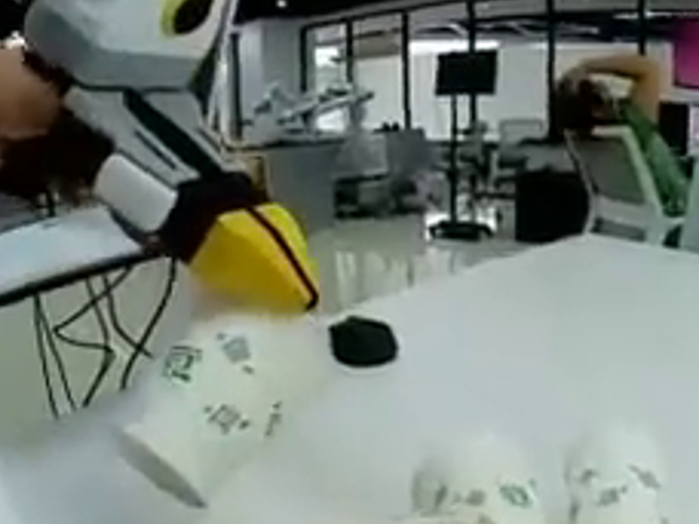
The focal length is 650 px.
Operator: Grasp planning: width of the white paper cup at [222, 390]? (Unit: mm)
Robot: It's about 50 mm across.
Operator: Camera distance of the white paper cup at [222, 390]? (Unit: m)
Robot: It's about 0.237 m away.
